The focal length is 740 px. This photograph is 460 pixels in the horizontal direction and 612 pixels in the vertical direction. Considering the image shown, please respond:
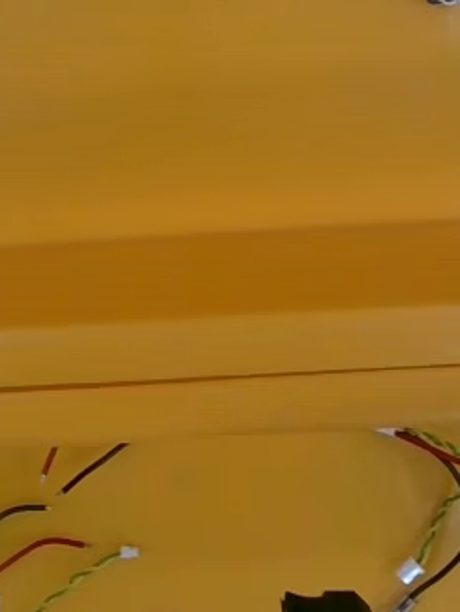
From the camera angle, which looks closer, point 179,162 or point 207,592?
point 179,162

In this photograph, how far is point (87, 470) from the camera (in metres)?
0.246

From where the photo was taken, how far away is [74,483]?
9.50 inches

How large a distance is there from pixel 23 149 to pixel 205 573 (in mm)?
161

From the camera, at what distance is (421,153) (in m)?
0.229

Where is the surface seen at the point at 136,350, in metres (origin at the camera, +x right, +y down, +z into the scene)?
(-0.022, 0.010, 0.176)

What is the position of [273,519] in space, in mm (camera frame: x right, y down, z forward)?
(14, 73, 265)

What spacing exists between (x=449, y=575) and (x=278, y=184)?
15.3 cm

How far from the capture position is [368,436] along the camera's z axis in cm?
25.8

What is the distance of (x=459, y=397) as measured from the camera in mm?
184

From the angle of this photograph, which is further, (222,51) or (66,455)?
(66,455)

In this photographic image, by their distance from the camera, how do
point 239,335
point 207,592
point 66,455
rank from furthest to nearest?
point 207,592
point 66,455
point 239,335

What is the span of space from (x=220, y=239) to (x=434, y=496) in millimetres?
117

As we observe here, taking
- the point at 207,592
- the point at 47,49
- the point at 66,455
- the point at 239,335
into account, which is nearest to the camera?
the point at 239,335

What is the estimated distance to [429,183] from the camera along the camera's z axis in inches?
9.15

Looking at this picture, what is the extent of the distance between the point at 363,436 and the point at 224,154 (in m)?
0.106

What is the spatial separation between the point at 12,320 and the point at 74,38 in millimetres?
89

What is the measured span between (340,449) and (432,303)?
93 millimetres

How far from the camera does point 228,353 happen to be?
178 mm

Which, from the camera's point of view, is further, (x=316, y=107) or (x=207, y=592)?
(x=207, y=592)

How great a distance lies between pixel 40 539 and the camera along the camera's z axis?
262 millimetres

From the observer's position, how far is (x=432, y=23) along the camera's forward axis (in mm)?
217

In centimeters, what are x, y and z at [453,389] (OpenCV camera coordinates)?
(5.2, 1.9, 18.4)
